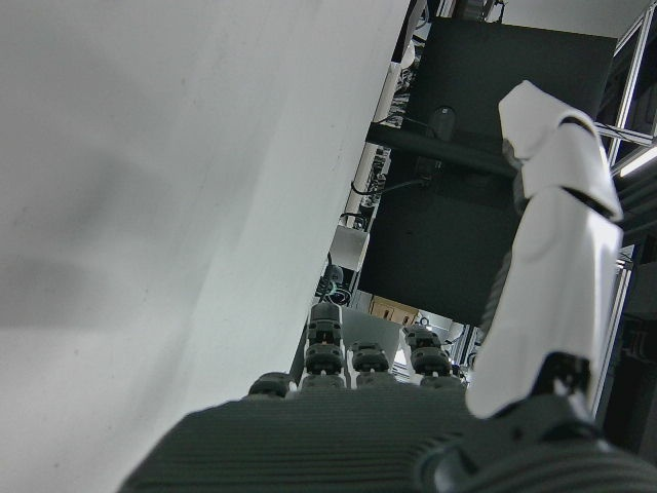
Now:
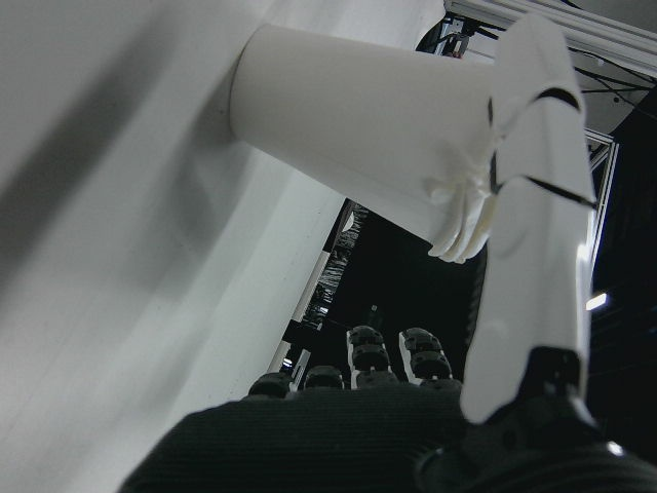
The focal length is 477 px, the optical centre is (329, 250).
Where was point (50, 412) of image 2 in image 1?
[276, 31]
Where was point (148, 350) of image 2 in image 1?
[308, 31]
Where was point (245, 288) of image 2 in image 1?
[351, 30]
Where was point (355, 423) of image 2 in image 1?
on the gripper
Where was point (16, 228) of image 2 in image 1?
out of view
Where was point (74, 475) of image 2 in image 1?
[281, 102]
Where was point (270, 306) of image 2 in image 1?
[364, 71]
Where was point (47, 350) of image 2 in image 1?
out of view
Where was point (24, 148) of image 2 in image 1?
out of view
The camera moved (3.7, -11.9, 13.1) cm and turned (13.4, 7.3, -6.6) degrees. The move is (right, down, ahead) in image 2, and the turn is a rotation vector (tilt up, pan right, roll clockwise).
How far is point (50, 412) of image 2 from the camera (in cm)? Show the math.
Same point in image 1: (276, 31)
Lens distortion: small
Without the rotation = (276, 31) rotated by (-13.4, -7.3, 6.6) degrees = (238, 145)
Disparity in y = 145 - 412 = -267 px
Pixels from centre = 145 - 250 = -105 px
Depth = (focal length · move down - pixels from centre · move ahead) / disparity = (477 · (-11.9) - (-105) · 13.1) / (-267) = (-5676.3 - (-1375.5)) / (-267) = -4300.8 / (-267) = 16.1 cm
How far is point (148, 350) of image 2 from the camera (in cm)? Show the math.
Same point in image 1: (308, 31)
Lens distortion: small
Without the rotation = (308, 31) rotated by (-13.4, -7.3, 6.6) degrees = (268, 149)
Disparity in y = 149 - 350 = -201 px
Pixels from centre = 149 - 250 = -101 px
Depth = (focal length · move down - pixels from centre · move ahead) / disparity = (477 · (-11.9) - (-101) · 13.1) / (-201) = (-5676.3 - (-1323.1)) / (-201) = -4353.2 / (-201) = 21.7 cm
